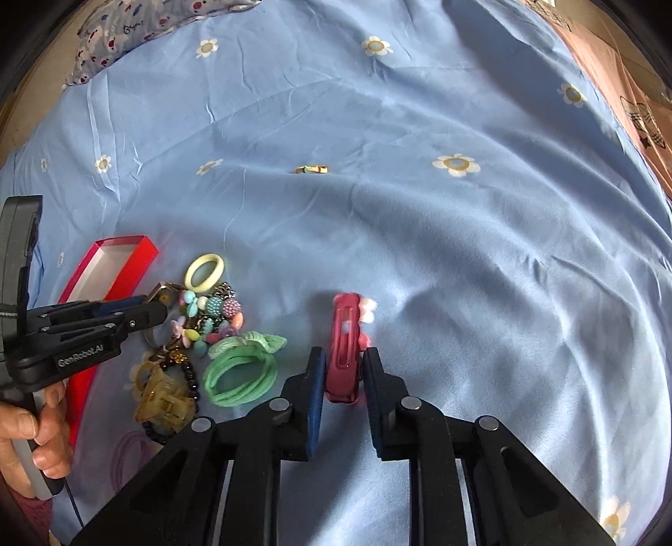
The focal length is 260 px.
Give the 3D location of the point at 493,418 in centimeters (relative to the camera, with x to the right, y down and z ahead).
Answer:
(4.9, 4.2, 6.6)

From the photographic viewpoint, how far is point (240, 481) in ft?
0.151

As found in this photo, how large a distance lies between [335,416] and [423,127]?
0.326 meters

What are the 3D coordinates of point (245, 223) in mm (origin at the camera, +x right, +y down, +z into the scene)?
(-82, -55, 204)

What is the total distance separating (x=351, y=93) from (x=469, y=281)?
33.6 cm

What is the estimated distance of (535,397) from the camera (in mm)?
87

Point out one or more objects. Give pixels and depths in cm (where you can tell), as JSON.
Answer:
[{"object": "dark pink hair clip", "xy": [345, 349], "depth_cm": 12.1}, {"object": "green fabric hair tie", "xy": [240, 374]}]

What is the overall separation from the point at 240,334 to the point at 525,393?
0.162 m

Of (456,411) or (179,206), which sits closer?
(456,411)

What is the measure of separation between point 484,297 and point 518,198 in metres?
0.102

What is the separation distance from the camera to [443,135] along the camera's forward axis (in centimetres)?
25.6

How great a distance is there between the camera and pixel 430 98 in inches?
11.24

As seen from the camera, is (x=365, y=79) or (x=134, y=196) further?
(x=134, y=196)

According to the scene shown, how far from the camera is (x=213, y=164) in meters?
0.320

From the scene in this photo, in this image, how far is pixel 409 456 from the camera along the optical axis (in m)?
0.066

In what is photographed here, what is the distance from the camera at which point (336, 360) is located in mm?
117

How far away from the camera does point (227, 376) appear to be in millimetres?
128

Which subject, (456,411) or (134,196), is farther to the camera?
(134,196)
